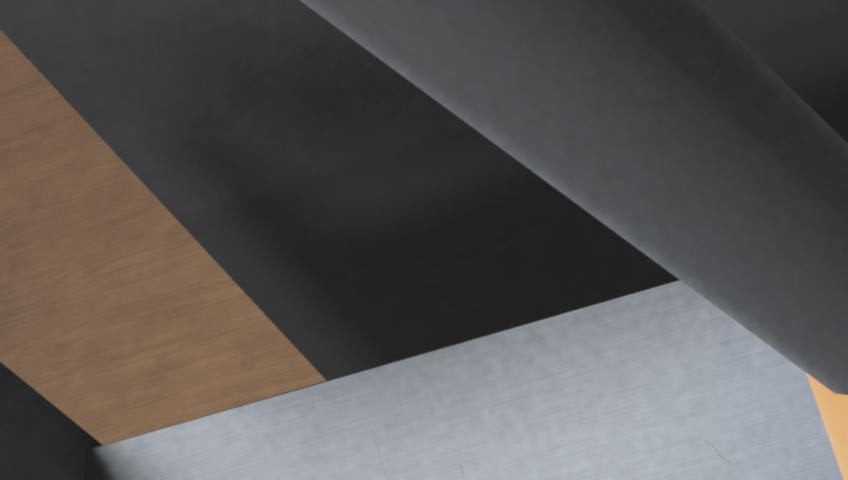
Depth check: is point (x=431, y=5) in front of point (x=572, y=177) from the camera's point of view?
yep
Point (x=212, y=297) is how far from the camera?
around 2072 millimetres
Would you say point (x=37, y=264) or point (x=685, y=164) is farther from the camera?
point (x=37, y=264)
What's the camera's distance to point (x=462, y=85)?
around 378 millimetres
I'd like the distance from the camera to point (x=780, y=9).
around 1022 millimetres
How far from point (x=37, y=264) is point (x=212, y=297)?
around 295 millimetres
